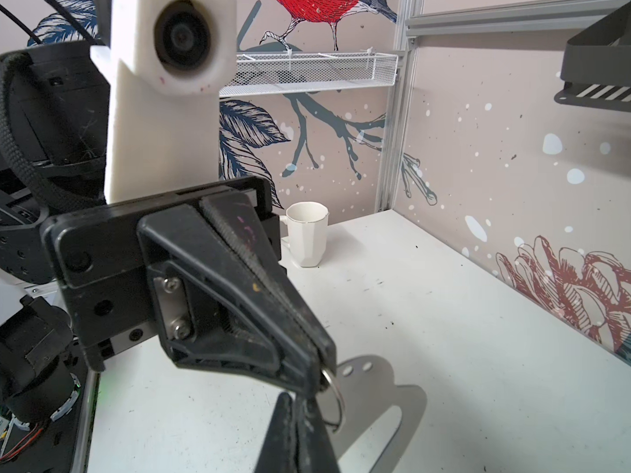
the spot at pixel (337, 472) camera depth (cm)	6
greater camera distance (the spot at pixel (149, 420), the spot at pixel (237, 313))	spot at pixel (149, 420)
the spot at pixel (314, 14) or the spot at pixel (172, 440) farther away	spot at pixel (314, 14)
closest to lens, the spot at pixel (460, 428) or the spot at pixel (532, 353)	spot at pixel (460, 428)
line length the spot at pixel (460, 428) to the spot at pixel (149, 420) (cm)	39
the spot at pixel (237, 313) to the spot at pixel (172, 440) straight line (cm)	36
